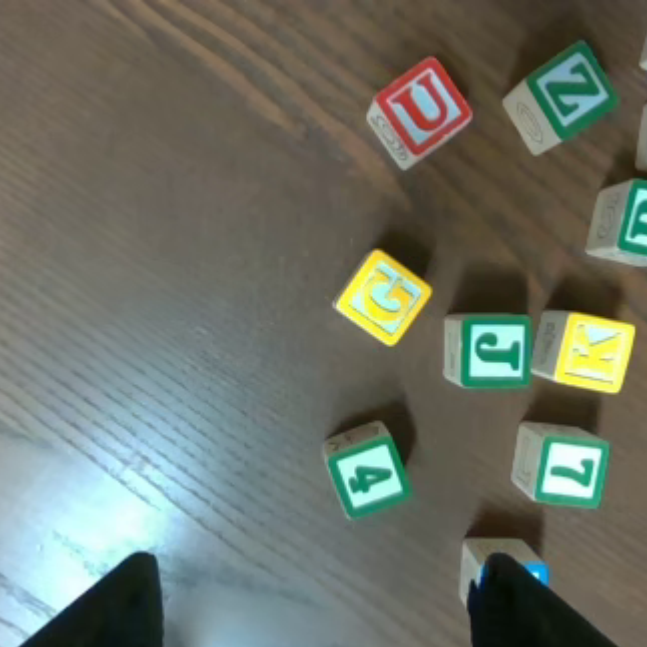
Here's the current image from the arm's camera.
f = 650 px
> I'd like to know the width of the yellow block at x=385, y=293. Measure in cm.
3.0
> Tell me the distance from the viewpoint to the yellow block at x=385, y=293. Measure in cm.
26.7
